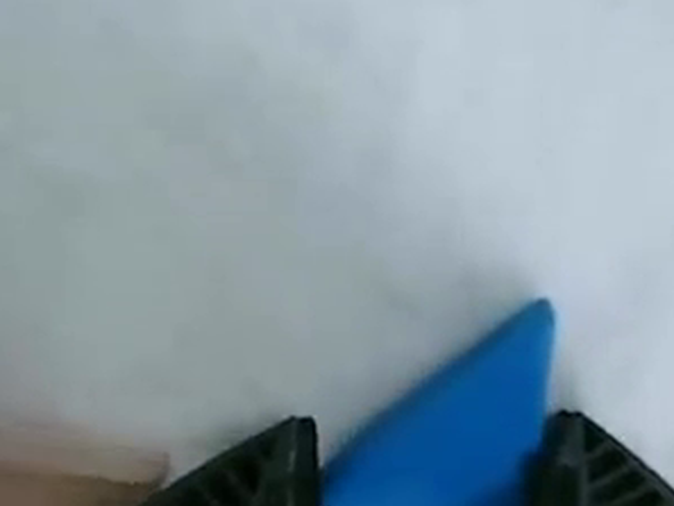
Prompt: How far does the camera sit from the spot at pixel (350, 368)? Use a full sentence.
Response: The spot at pixel (350, 368) sits 129 millimetres from the camera.

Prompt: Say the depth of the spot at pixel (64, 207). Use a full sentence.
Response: From the viewpoint of this photo, the spot at pixel (64, 207) is 126 millimetres away.

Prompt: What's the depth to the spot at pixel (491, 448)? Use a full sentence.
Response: The camera is separated from the spot at pixel (491, 448) by 123 millimetres.

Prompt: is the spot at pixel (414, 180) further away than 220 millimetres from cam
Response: No

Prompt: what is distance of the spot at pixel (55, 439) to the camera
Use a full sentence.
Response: The camera sees the spot at pixel (55, 439) at a depth of 136 millimetres.

